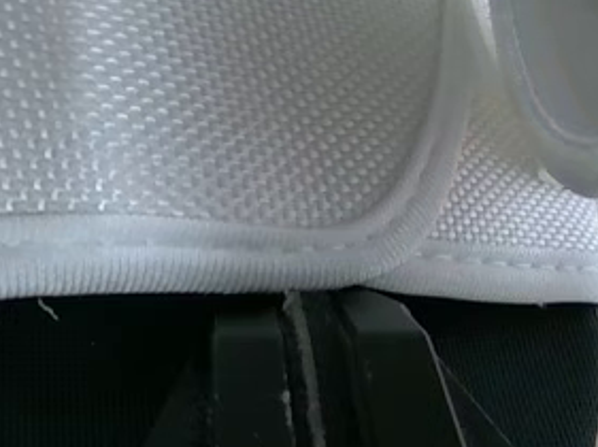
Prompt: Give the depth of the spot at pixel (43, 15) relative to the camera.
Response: 8 cm.

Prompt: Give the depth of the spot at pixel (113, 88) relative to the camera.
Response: 8 cm.

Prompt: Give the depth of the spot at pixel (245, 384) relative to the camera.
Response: 7 cm.

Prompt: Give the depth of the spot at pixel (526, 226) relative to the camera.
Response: 10 cm.

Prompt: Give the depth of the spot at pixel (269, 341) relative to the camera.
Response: 8 cm.

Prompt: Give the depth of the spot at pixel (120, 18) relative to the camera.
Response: 8 cm.

